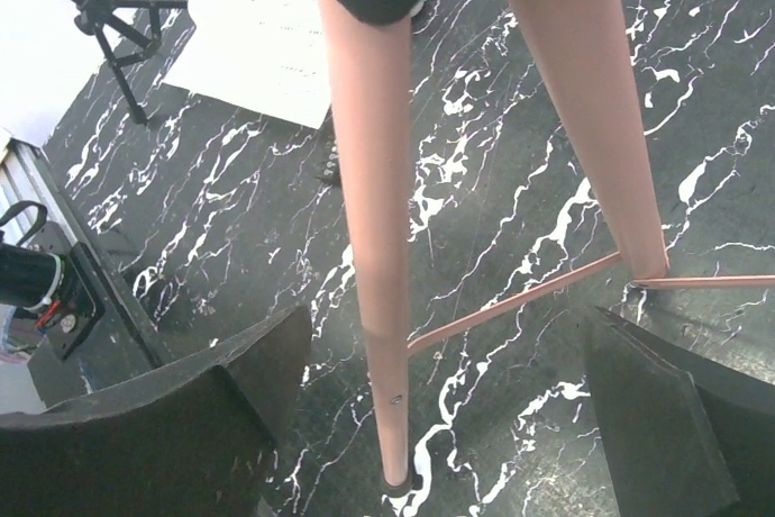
[request] With a depth crop keeping only points closer than some threshold, which of the white page located at (x=252, y=59) or the stand leg located at (x=367, y=50) could be kept while the other is removed?
1) the stand leg 2) the white page
[reply] 1) the stand leg
[request] If a torch held at the camera lights two identical objects, which ends up lit more strongly, the white page located at (x=252, y=59) or the stand leg located at (x=367, y=50)?
1) the white page 2) the stand leg
[reply] 2) the stand leg
[request] From the camera's view, is it false that the white page located at (x=252, y=59) is to the left of the gripper?
1) no 2) yes
[reply] 1) no
